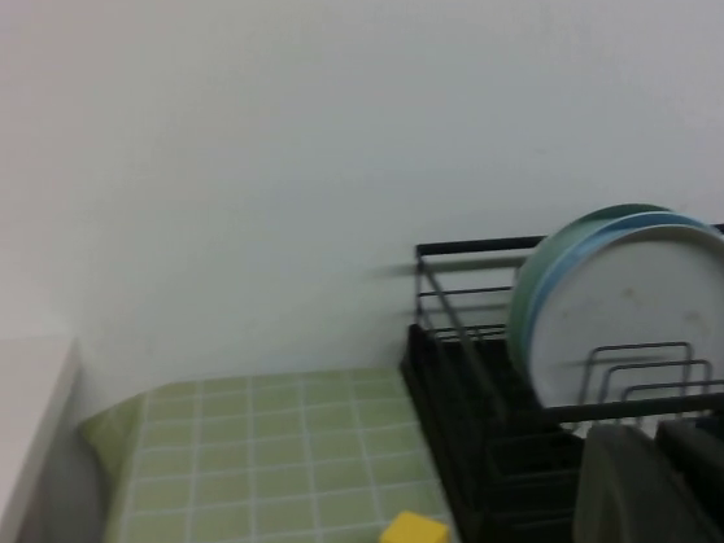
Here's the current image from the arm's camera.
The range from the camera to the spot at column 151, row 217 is 743 millimeters.
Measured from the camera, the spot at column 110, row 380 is 814 millimeters away.
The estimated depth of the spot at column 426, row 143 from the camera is 752 millimeters.
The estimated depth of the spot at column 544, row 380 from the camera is 696 millimeters.
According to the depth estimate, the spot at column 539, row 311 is 676 millimeters from the camera.
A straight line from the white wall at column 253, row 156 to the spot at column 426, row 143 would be 164 millimeters long.
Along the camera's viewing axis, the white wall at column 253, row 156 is 732 millimeters out.
